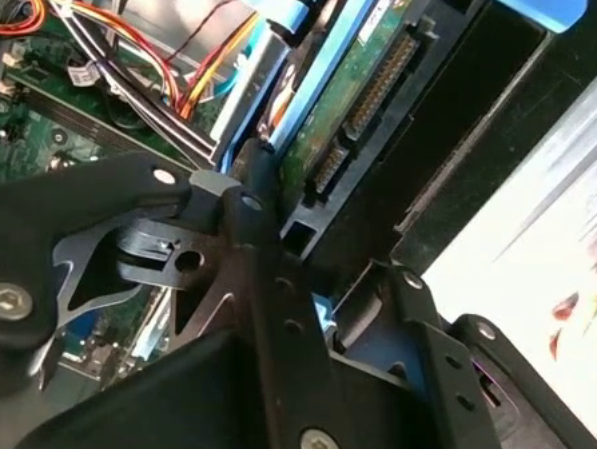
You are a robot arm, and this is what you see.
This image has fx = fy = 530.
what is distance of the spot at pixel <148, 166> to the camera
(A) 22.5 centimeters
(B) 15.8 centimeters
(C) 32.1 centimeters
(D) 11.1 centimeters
(D) 11.1 centimeters
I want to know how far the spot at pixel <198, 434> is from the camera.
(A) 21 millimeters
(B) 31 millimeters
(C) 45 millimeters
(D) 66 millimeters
(D) 66 millimeters
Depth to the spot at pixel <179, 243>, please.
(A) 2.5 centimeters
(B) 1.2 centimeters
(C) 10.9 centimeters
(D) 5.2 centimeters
(C) 10.9 centimeters
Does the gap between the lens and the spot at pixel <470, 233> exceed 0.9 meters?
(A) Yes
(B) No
(B) No
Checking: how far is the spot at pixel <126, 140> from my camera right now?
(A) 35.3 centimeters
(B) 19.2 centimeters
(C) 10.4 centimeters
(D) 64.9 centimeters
(A) 35.3 centimeters
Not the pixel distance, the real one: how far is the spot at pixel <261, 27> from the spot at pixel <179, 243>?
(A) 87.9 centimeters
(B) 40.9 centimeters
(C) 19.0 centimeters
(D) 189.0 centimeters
(C) 19.0 centimeters
